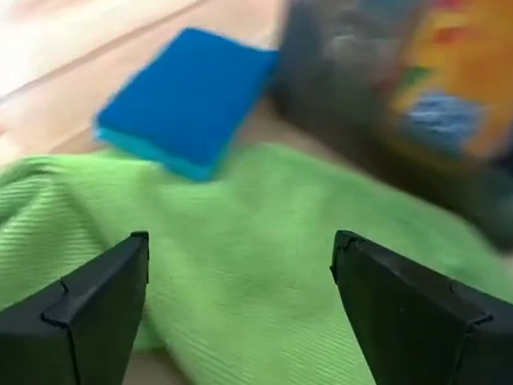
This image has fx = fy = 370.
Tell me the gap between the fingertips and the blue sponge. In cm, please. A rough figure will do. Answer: It measures 11 cm.
